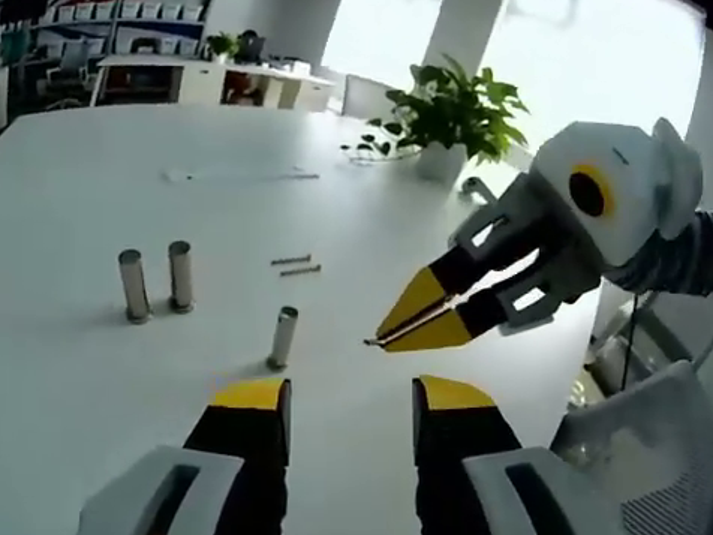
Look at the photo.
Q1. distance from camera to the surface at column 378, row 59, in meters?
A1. 3.156 meters

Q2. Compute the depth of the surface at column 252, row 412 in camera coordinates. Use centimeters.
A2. 8.0 centimeters

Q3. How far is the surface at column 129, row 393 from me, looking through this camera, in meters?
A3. 0.174 meters

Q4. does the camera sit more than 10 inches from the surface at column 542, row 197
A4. no

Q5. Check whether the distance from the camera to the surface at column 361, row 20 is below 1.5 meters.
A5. no

